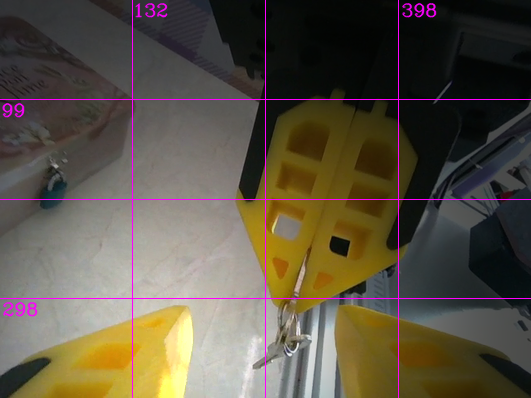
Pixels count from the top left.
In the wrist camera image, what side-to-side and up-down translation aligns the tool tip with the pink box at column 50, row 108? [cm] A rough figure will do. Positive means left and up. (21, 1)
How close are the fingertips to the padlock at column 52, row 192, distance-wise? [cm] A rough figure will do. 31
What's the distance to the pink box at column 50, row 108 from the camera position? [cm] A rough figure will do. 32
